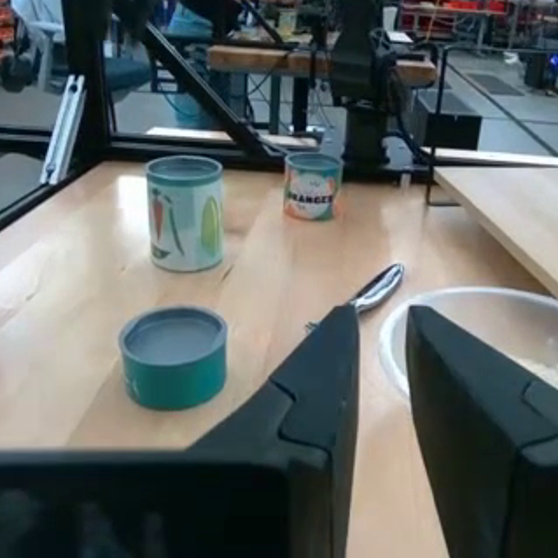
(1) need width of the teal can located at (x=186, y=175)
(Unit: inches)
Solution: Maybe 2.4 in.
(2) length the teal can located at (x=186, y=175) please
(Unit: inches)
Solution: 4.1 in end to end.
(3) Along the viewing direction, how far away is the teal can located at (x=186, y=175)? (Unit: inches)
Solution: I'd estimate 19.9 in.
